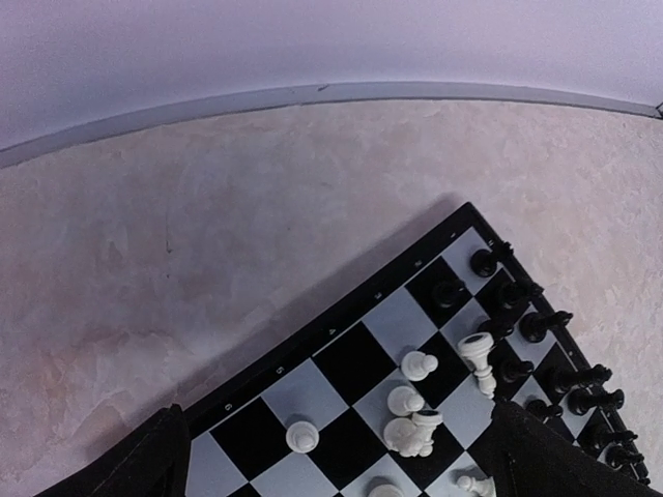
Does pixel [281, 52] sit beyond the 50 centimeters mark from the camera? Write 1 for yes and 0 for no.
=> 0
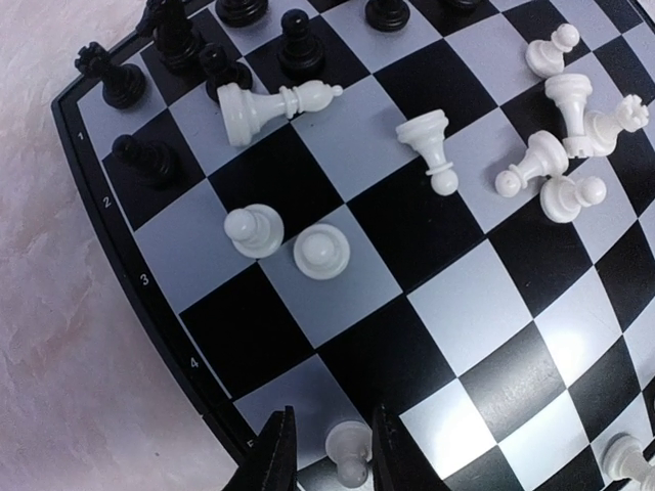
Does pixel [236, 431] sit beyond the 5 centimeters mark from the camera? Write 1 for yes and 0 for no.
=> 1
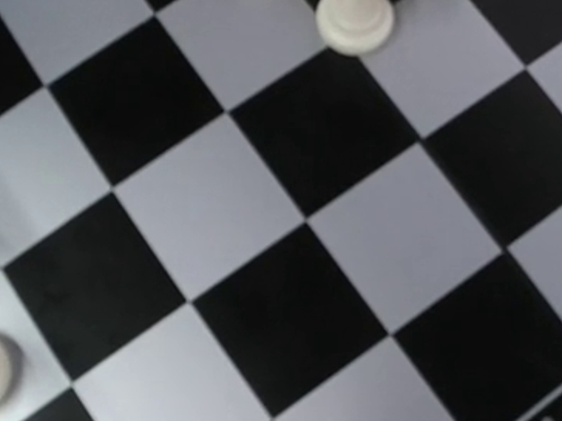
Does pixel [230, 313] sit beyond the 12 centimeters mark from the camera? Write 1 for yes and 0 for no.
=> 1
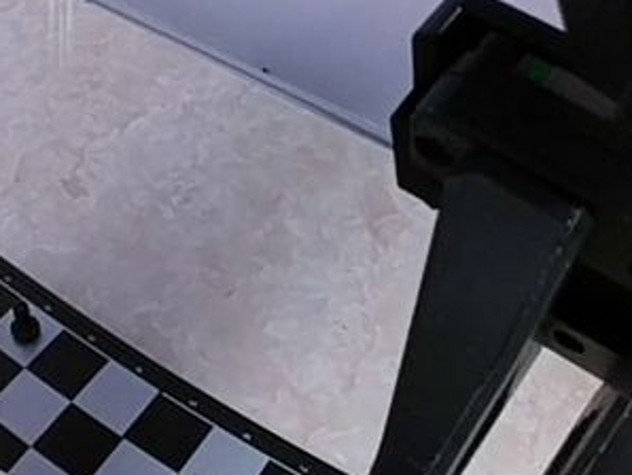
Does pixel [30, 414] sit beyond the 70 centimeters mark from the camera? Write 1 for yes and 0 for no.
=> 0
